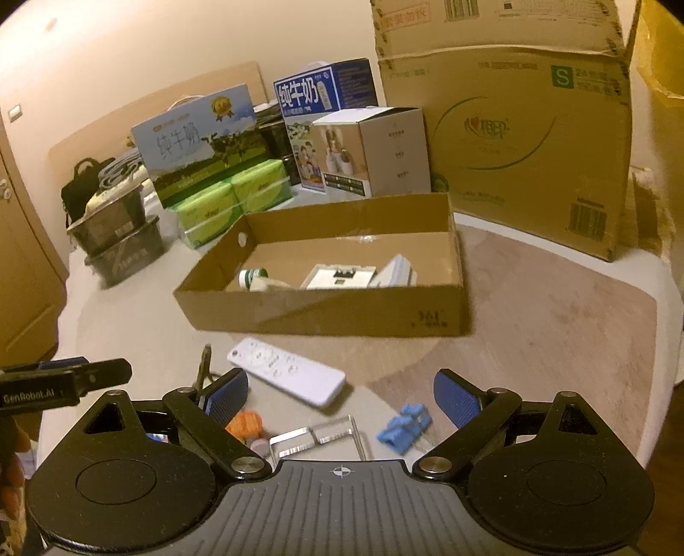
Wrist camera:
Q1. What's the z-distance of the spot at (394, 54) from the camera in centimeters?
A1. approx. 40.3 centimeters

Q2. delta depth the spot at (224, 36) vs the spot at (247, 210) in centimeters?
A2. approx. 69.4 centimeters

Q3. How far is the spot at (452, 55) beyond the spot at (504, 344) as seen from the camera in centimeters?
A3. approx. 5.1 centimeters

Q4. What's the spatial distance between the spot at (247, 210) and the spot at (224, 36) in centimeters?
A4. approx. 160.9 centimeters

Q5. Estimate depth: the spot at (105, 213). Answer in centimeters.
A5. approx. 52.0 centimeters

